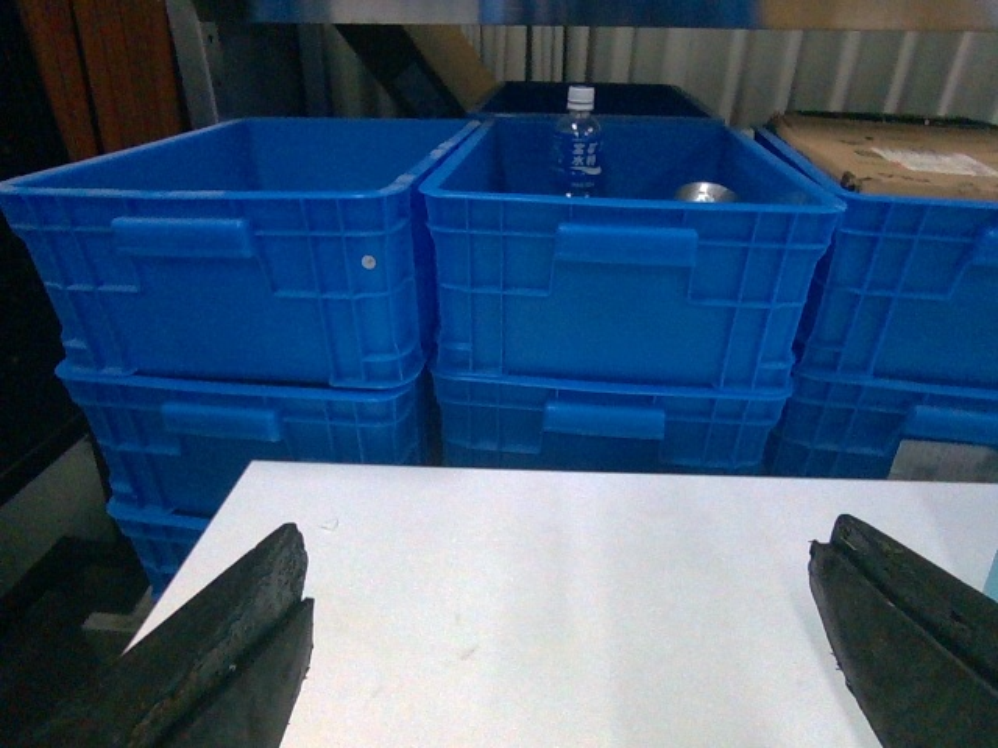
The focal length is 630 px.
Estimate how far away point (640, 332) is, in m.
0.515
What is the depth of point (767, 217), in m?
0.456
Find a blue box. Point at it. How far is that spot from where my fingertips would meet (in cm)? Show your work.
Where the fingertips would meet: at (567, 532), depth ≈ 10.0 cm
Blue box: at (635, 287), depth ≈ 49.4 cm
Forward = object depth - fingertip depth = 49.4 - 10.0 = 39.4 cm
Right of the fingertips ≈ 8.7 cm
Down from the fingertips ≈ -10.3 cm
Total distance = √(forward² + right² + down²) = √(39.4² + 8.7² + (-10.3)²) = 41.6 cm
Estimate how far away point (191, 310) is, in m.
0.500
